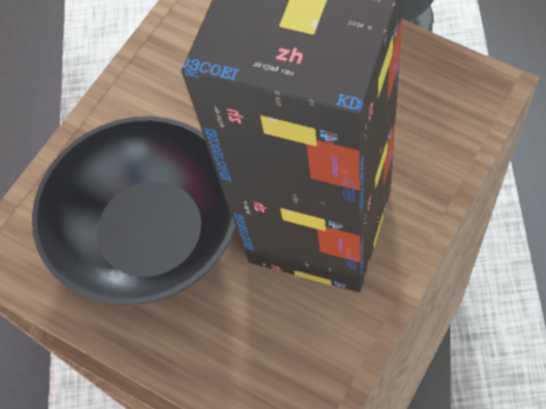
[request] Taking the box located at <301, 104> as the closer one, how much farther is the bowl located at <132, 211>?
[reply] 206 mm more distance.
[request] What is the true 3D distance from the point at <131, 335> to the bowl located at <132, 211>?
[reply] Straight line: 76 mm.
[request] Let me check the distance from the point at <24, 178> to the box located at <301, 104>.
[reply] Around 281 mm, point to point.
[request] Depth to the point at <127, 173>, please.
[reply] I'd say 522 mm.
